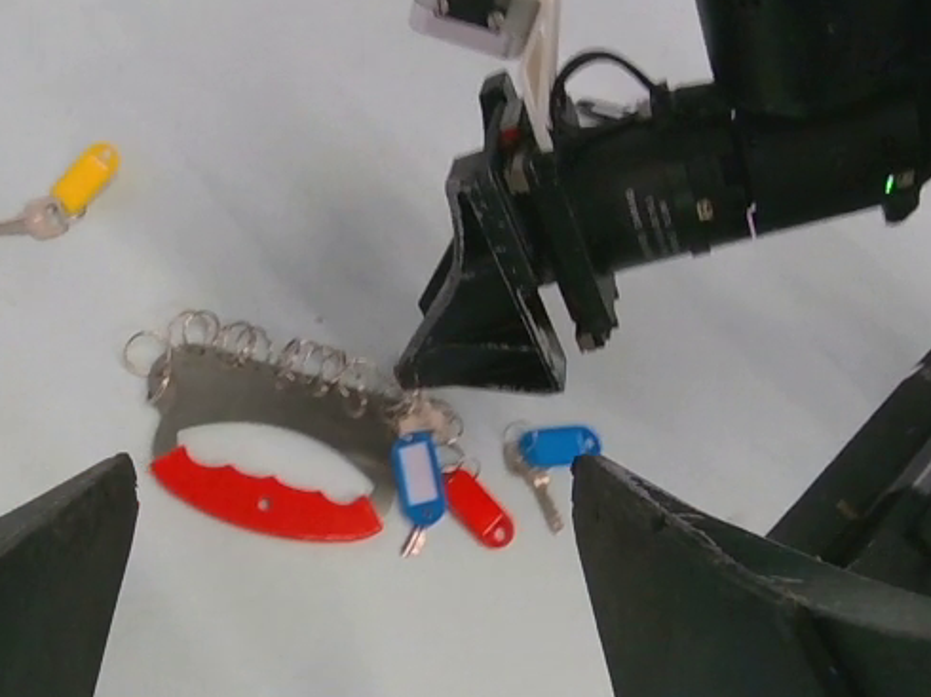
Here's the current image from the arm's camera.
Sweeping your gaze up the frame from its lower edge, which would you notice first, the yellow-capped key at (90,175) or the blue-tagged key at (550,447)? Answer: the blue-tagged key
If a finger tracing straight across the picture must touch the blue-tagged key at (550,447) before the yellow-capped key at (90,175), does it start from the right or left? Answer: right
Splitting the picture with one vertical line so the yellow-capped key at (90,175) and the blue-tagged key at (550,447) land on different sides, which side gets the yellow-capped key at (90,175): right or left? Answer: left
